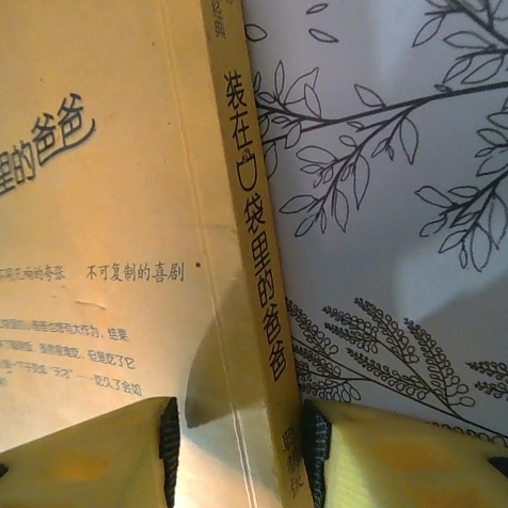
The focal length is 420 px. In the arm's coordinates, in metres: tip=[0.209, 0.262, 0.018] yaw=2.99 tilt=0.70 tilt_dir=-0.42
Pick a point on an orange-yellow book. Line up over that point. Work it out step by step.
Orange-yellow book: pixel (54, 215)
Where the gripper would land: (244, 414)
Offset right in the image ≈ -0.048 m
Offset up in the image ≈ 0.042 m
Image right, in the arm's axes = (cos(yaw), sin(yaw)) = (cos(2.99), sin(2.99)) = (-0.989, 0.151)
Image up, in the arm's axes = (-sin(yaw), cos(yaw)) = (-0.151, -0.989)
Move = offset right × image right + offset up × image up = -0.048 × (-0.989, 0.151) + 0.042 × (-0.151, -0.989) = (0.041, -0.049) m
Goal = tip + move = (0.209, 0.262) + (0.041, -0.049) = (0.250, 0.213) m
Length of the move = √(0.041² + (-0.049)²) = 0.064 m
Lined up before the move (within 0.02 m)? 0.064 ≥ 0.02, so no
